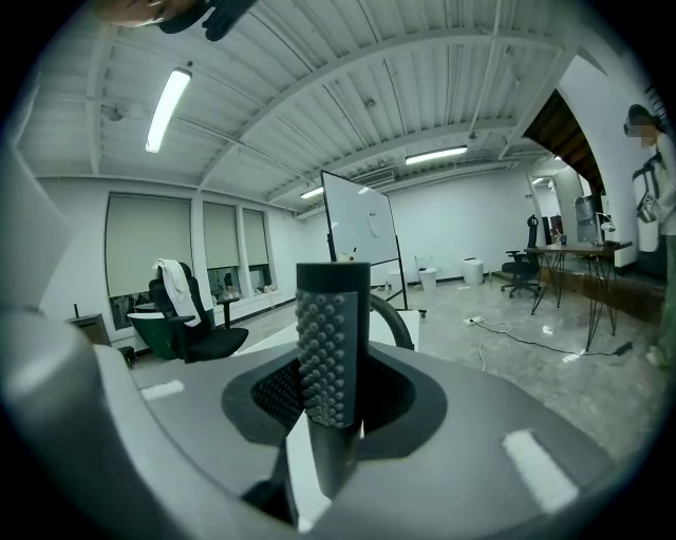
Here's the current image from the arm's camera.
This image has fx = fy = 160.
Query: Estimate the camera's range to the whiteboard near [365, 242]. In meters, please.
Result: approx. 1.55m
Query: Estimate depth: the point at [296, 218]. In meters, please.
Result: approx. 4.71m
Query: How much farther into the scene does the point at [283, 286] lie than the point at [370, 216] (meters)?
Result: approx. 2.44m
Query: I want to know how far the point at [283, 286] is from the whiteboard near [365, 242]. In meters, please.
Result: approx. 3.20m
Query: What distance separates the point at [278, 290] from the camera (meters)?
Result: approx. 3.96m
Query: 1m: is the point at [370, 165] farther than that from the camera?
Result: yes
Query: What's the depth of the point at [388, 280] in this frame (meters)?
Result: approx. 3.91m
Query: Is the gap between the camera and the point at [274, 266] smaller than 2m?
Result: no
